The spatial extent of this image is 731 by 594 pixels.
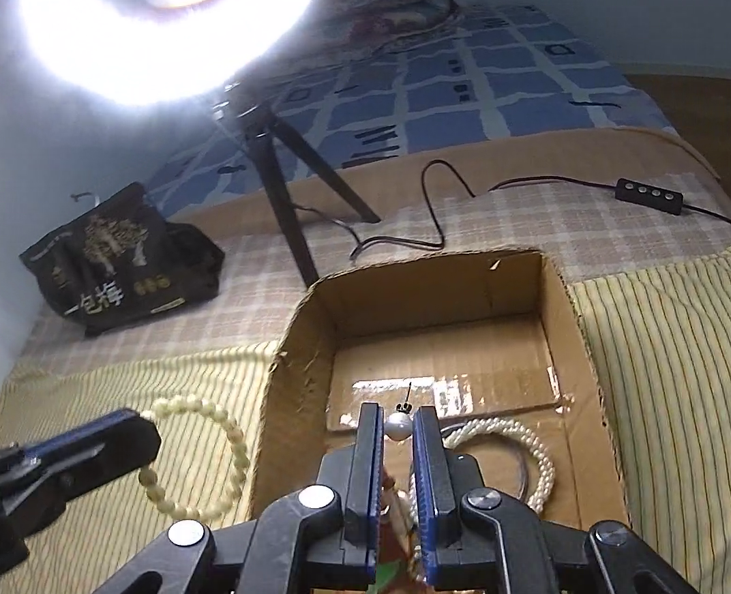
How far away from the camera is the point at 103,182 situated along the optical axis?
730 millimetres

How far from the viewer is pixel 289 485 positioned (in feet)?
0.73

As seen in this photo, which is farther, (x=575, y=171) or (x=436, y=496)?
(x=575, y=171)

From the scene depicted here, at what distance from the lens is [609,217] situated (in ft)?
1.08

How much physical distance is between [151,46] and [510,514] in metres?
0.36

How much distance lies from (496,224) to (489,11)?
1.12 meters

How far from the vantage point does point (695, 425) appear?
18.8cm

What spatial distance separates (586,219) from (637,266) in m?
0.07

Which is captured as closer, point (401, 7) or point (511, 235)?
point (511, 235)

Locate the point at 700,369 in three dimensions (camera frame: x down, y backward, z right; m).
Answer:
(0.047, -0.208, 0.219)

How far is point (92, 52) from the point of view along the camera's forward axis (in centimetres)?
24.2

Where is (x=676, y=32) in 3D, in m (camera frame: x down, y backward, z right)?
(-1.039, -1.033, 1.174)

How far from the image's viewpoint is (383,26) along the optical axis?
0.87 metres

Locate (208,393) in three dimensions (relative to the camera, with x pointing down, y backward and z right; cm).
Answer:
(8.1, -33.3, -13.4)

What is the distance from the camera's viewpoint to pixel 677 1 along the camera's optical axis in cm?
93.6

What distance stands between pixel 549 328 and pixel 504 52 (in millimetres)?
752

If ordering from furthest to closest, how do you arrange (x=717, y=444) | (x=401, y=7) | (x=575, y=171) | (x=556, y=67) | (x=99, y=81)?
(x=401, y=7)
(x=556, y=67)
(x=575, y=171)
(x=99, y=81)
(x=717, y=444)

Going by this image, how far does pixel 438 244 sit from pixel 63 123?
2.509ft

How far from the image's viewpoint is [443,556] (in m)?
0.07

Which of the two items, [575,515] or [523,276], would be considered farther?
[523,276]

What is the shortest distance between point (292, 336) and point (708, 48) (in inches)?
74.55

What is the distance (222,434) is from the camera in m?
0.30

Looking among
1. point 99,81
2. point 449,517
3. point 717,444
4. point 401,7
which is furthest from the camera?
point 401,7
